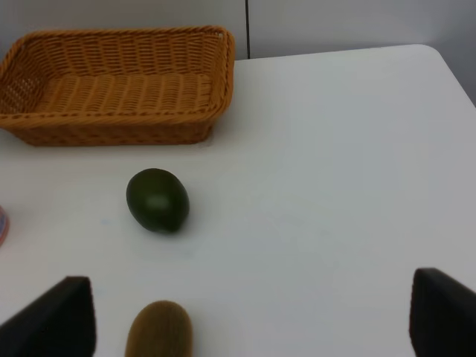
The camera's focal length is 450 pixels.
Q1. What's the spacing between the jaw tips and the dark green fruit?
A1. 0.320 m

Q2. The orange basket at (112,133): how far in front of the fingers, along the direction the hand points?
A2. 0.415 m

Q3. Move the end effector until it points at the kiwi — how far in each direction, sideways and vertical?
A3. left by 0.063 m / down by 0.165 m

